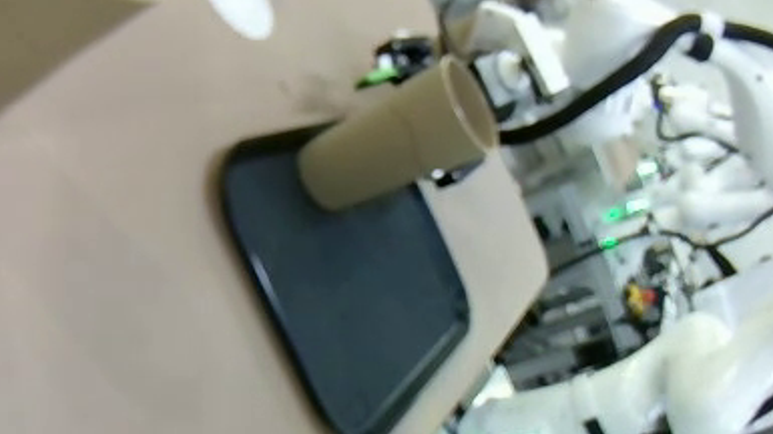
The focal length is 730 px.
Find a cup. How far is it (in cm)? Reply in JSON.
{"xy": [430, 125], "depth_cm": 55.3}
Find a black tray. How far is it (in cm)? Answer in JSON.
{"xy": [360, 288], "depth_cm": 65.8}
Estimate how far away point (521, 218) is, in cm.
114.1
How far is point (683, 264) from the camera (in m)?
2.720
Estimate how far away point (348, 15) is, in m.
0.839
